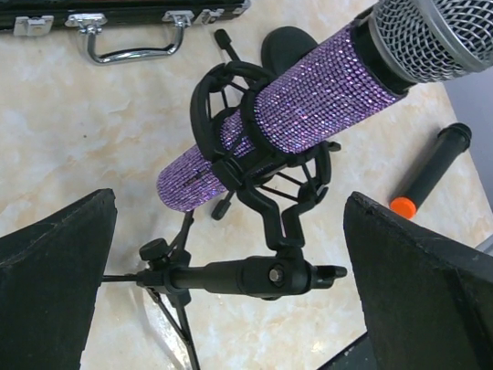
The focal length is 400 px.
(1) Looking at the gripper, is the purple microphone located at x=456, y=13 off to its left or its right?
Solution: Right, no doubt.
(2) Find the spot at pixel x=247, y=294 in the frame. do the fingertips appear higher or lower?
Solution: In the frame, the fingertips appear higher than the spot at pixel x=247, y=294.
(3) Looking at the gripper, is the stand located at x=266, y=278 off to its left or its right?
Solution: Right, no doubt.
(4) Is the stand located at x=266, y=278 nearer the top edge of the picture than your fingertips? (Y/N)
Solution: N.
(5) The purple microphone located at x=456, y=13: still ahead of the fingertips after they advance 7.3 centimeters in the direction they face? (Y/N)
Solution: N
